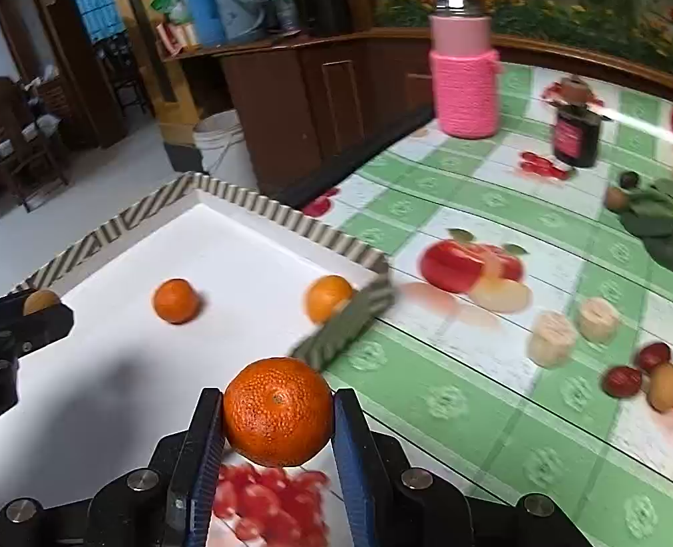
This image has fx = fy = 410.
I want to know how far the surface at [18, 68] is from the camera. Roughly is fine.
~3.08 meters
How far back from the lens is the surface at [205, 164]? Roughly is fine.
~1.88 meters
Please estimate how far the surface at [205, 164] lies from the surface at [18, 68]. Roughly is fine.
~3.48 meters
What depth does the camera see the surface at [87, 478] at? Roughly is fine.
~0.18 meters
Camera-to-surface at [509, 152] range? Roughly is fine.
~0.42 meters
